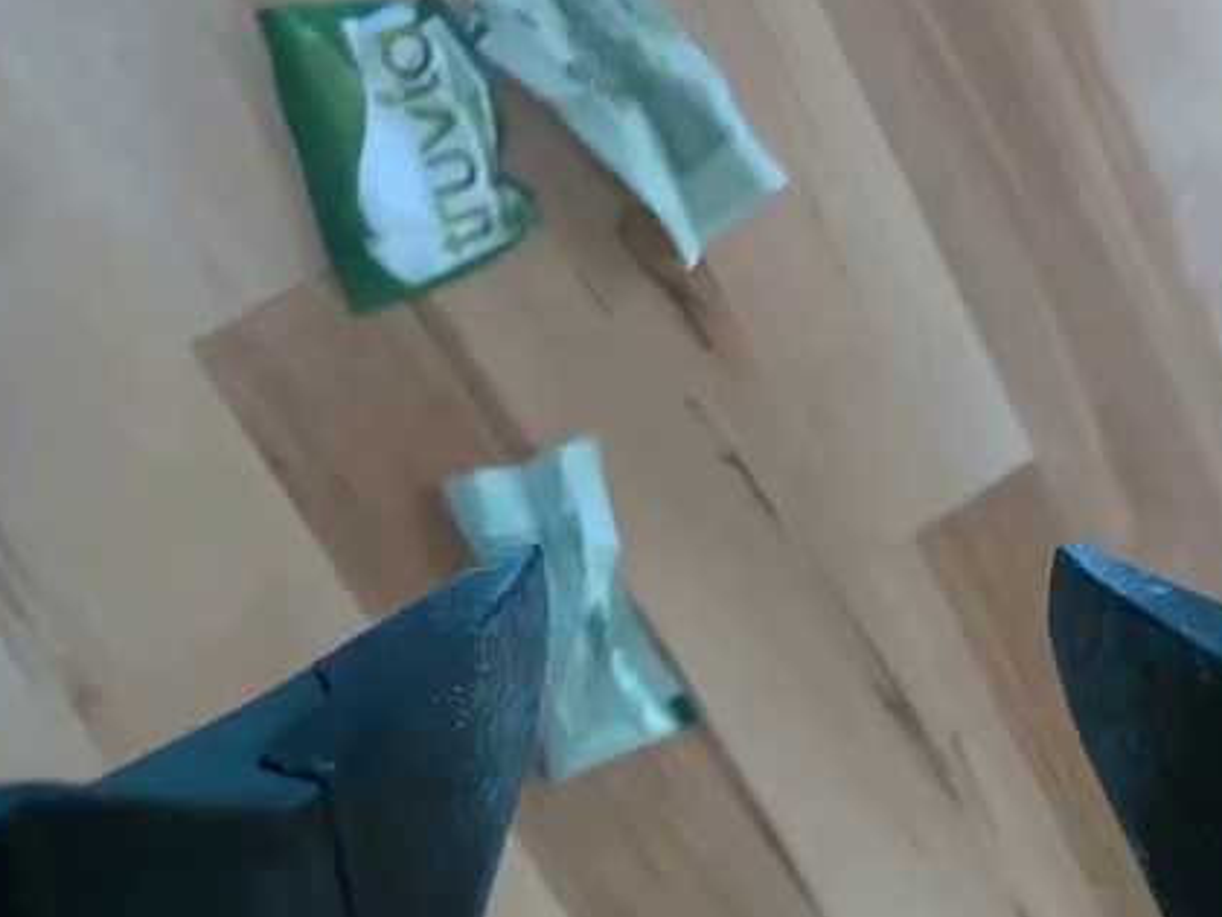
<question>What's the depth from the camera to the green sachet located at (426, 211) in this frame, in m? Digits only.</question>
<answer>0.165</answer>
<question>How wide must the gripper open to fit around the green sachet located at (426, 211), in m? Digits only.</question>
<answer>0.033</answer>
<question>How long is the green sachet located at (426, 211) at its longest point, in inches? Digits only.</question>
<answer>1.9</answer>
